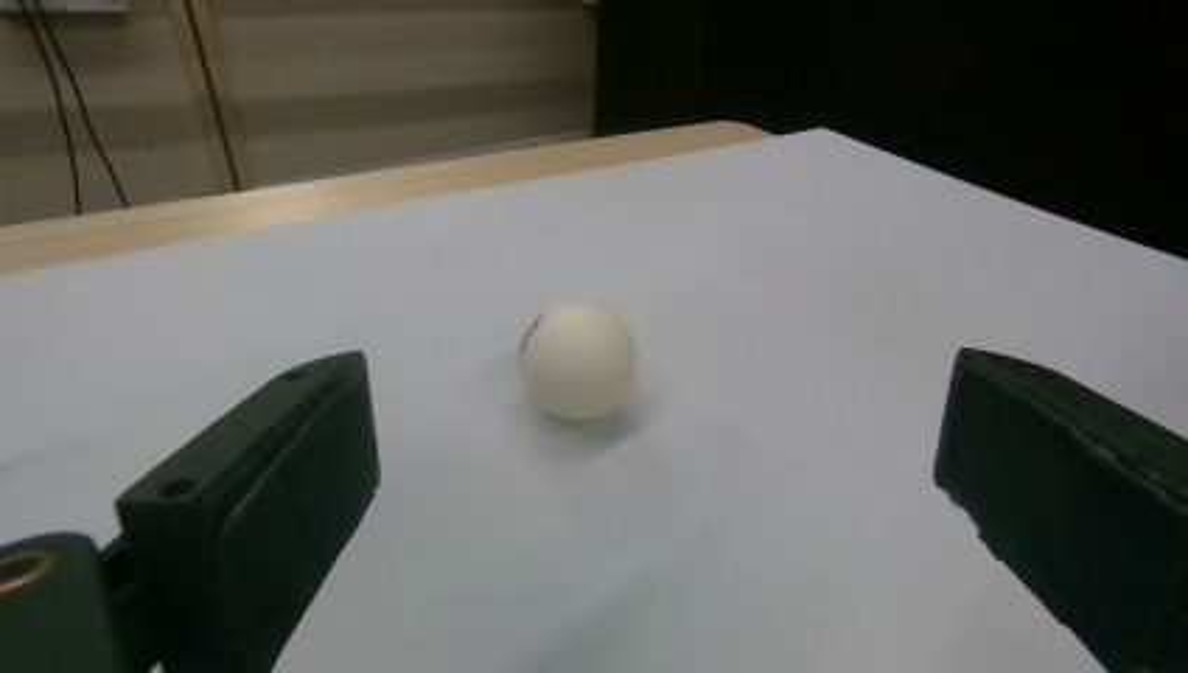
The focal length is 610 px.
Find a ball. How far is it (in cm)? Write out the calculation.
Pixel: (578, 363)
Edges: (519, 361), (637, 361)
Span in the image = 637 − 519 = 118 px
Actual span ≈ 3.8 cm
Distance from the camera = focal length × actual span / span in the image = 610 × 3.8 / 118 = 19.6 cm
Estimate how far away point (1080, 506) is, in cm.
6.0
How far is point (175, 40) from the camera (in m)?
1.129
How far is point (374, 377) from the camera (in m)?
0.222
